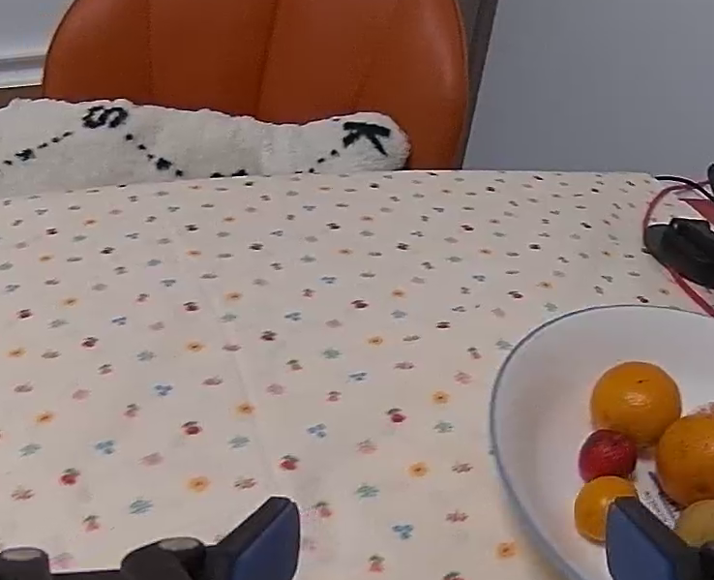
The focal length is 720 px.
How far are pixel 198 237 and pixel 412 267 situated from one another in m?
0.128

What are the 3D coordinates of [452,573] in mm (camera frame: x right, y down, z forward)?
(32, 101, 241)

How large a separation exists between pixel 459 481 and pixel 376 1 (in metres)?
0.599

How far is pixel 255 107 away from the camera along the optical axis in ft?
2.660

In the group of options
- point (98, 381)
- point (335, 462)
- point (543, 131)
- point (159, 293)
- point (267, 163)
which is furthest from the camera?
point (543, 131)

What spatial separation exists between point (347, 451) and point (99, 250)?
206 millimetres

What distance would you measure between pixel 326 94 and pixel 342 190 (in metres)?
0.315

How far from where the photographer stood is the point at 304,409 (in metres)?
0.306

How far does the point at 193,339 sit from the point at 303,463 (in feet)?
0.314

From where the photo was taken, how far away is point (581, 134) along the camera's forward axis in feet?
4.762

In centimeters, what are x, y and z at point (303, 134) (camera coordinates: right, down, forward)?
(-5.7, -16.0, 73.1)

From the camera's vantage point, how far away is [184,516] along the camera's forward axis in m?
0.252

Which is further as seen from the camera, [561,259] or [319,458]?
[561,259]

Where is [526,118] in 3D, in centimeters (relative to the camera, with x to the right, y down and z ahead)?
(39.5, -41.2, 165.1)

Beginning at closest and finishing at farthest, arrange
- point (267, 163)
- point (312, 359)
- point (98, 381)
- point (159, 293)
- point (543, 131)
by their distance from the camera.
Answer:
1. point (98, 381)
2. point (312, 359)
3. point (159, 293)
4. point (267, 163)
5. point (543, 131)

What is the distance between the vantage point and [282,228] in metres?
0.442

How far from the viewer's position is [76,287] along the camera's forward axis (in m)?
0.369

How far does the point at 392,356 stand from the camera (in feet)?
1.117

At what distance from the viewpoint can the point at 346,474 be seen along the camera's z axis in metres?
0.278

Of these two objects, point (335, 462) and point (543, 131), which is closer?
point (335, 462)

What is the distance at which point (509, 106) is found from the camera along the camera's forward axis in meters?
1.722

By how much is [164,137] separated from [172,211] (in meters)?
0.285

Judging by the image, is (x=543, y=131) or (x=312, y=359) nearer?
(x=312, y=359)
